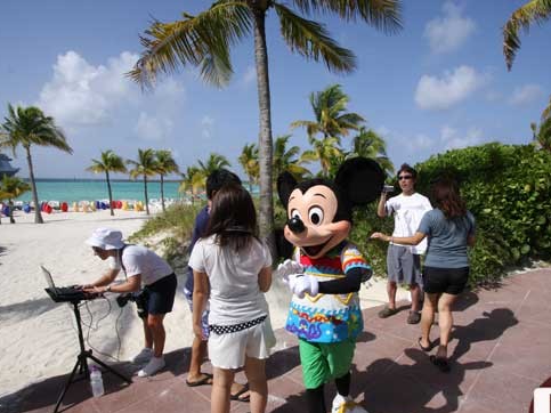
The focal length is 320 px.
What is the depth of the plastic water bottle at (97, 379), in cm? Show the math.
Opposite edges: (93, 365), (99, 397)
True size: about 30.1 cm
Size in pixels = sqrt((99 - 93)^2 + (397 - 365)^2) = 33 px
Depth = focal length * true size / size in pixels = 320 * 30.1 / 33 = 291.9 cm
